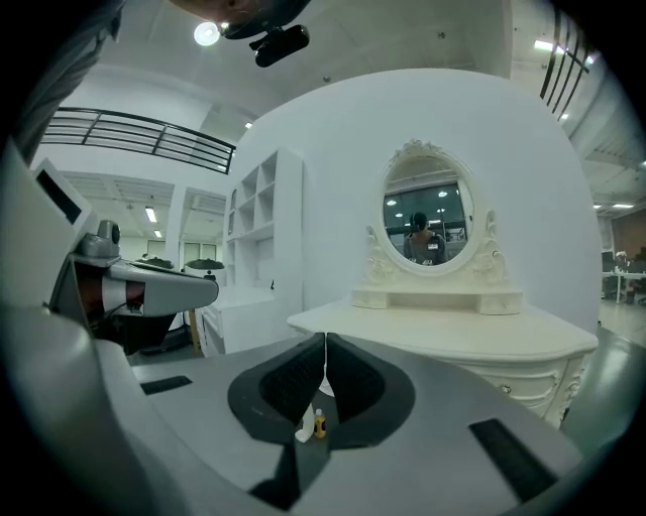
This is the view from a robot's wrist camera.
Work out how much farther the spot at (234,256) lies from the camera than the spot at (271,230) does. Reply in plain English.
Looks like 10.7 inches.
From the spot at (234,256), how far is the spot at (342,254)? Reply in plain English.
Around 45.2 inches, point to point.
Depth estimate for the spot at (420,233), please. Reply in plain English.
The spot at (420,233) sits about 27.1 inches away.
